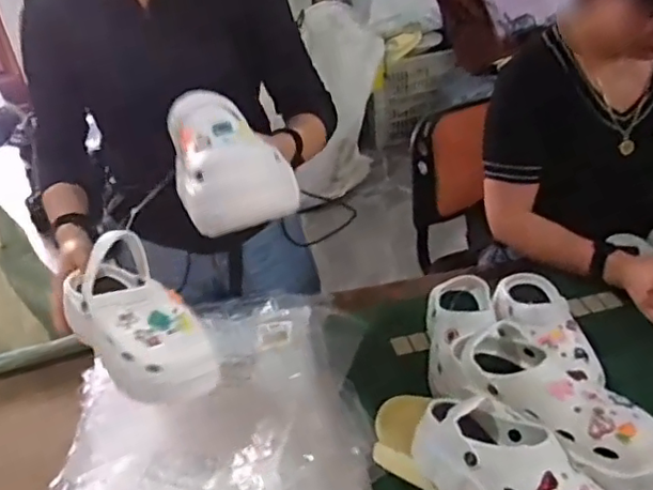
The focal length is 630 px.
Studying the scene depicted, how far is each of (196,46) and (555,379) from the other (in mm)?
701

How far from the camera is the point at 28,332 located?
1.50 meters

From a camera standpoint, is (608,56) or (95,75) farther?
(608,56)

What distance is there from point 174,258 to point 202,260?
95mm

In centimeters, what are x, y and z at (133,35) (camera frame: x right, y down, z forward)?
(-29.8, -32.2, 95.9)

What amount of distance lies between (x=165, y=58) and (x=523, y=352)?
0.68m

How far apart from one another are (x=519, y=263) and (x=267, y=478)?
0.74 metres

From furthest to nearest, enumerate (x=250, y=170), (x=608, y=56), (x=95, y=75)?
(x=608, y=56)
(x=95, y=75)
(x=250, y=170)

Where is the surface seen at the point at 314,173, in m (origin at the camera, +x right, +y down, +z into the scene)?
(-0.052, -0.311, 2.766)

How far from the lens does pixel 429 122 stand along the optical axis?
1668 mm

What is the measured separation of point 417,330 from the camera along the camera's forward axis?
3.710 ft

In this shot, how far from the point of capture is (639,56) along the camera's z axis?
1.15 m

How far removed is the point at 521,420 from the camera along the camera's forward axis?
0.76 meters

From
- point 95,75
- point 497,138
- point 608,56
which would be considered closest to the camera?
point 95,75

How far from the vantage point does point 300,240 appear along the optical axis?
1.23 meters

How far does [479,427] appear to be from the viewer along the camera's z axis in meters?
0.78

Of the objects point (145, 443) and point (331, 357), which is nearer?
point (145, 443)

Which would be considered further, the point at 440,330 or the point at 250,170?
the point at 440,330

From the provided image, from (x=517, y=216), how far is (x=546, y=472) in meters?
0.71

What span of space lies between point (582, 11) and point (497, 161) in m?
0.32

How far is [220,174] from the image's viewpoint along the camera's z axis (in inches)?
23.28

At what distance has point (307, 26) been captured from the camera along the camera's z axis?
268.0 centimetres

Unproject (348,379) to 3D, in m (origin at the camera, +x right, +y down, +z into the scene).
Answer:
(0.036, 0.216, 1.022)
